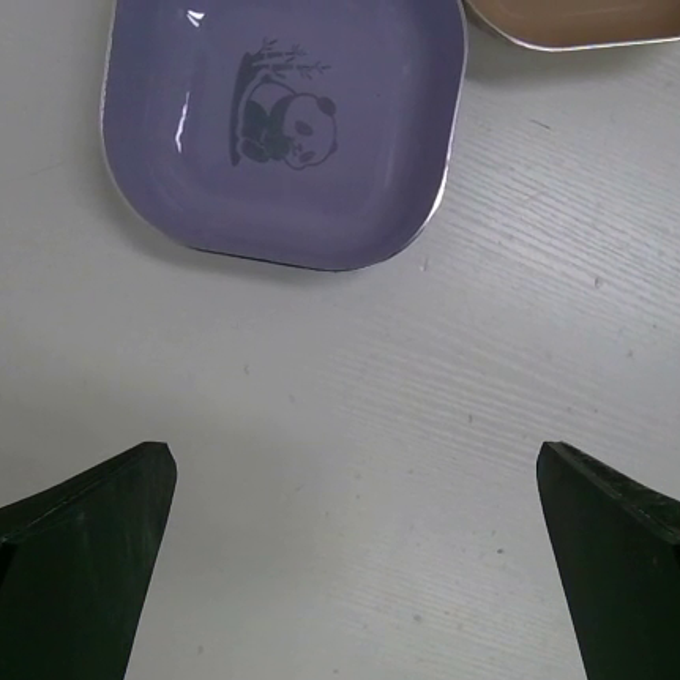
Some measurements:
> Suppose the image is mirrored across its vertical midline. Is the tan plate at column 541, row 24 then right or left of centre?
Left
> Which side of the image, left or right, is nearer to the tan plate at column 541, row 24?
Right
